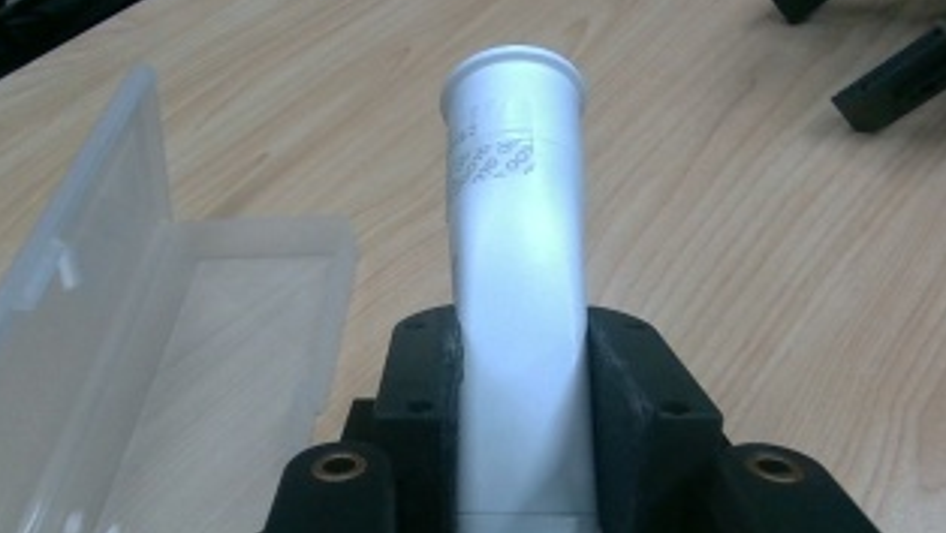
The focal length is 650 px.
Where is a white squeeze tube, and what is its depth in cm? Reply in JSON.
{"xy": [519, 284], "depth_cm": 9.7}
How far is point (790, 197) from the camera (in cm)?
24.8
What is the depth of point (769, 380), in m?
0.21
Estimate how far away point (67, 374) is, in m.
0.19
